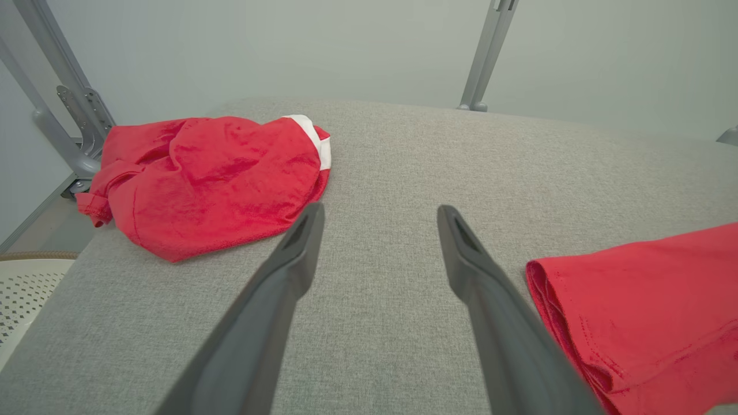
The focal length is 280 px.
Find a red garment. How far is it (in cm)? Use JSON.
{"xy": [206, 183], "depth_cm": 25.6}
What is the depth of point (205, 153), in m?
0.260
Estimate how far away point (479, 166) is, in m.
0.335
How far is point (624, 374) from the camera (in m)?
0.179
